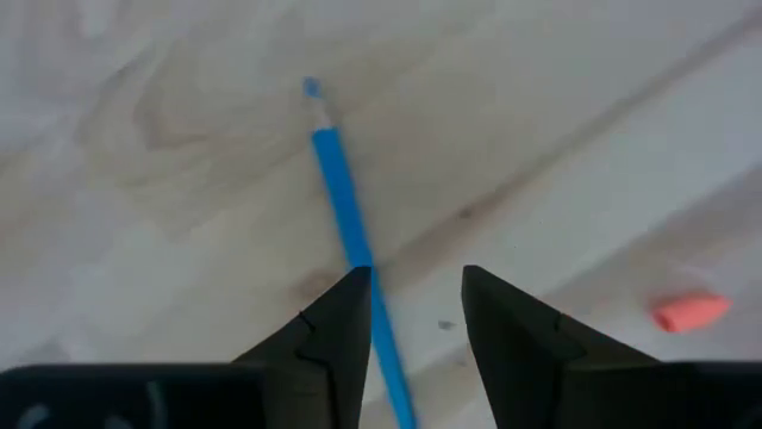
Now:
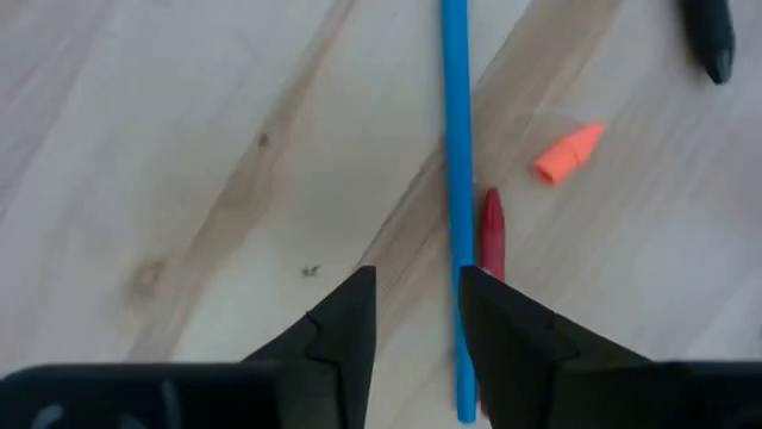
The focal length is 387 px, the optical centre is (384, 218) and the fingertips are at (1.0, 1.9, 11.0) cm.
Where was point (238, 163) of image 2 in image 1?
[435, 225]
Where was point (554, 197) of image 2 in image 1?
[669, 339]
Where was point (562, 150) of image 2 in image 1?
[690, 308]
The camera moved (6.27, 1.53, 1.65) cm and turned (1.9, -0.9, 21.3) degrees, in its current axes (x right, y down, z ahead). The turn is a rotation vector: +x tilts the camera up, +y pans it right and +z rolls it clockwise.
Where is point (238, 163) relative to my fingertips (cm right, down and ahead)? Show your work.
Match in image 1: (435, 225)
Lens distortion: small
Corrected for the turn = (435, 225) rotated by (-1.9, 0.9, -21.3) degrees = (442, 217)
Disparity in x = 442 - 238 = 204 px
Pixels from centre = 442 - 384 = 58 px
Depth = (focal length · move right - pixels from centre · move ahead) / disparity = (387 · 6.27 - 58 · 1.65) / 204 = (2426.49 - 95.7) / 204 = 2330.79 / 204 = 11.4 cm
Right of the camera = (x - centre x) · depth / focal length = (238 - 384) · 11.4 / 387 = -4.3 cm
Down from the camera = (y - centre y) · depth / focal length = (163 - 218) · 11.4 / 387 = -1.6 cm
From the fingertips = (right, down, depth) - fingertips = (-4.3, -1.6, 11.4) - (1.0, 1.9, 11.0) = (-5.3, -3.5, 0.4) cm
Would closing now pinch that exact spot? no
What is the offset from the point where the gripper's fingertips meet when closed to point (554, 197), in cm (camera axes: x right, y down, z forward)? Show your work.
Match in image 1: (669, 339)
Lens distortion: small
Corrected for the turn = (669, 339) rotated by (-1.9, 0.9, -21.3) degrees = (708, 239)
Disparity in x = 708 - 554 = 154 px
Pixels from centre = 708 - 384 = 324 px
Depth = (focal length · move right - pixels from centre · move ahead) / disparity = (387 · 6.27 - 324 · 1.65) / 154 = (2426.49 - 534.6) / 154 = 1891.89 / 154 = 12.3 cm
Right of the camera = (x - centre x) · depth / focal length = (554 - 384) · 12.3 / 387 = 5.4 cm
Down from the camera = (y - centre y) · depth / focal length = (197 - 218) · 12.3 / 387 = -0.7 cm
From the fingertips = (right, down, depth) - fingertips = (5.4, -0.7, 12.3) - (1.0, 1.9, 11.0) = (4.4, -2.6, 1.3) cm
Would closing now pinch that exact spot? no
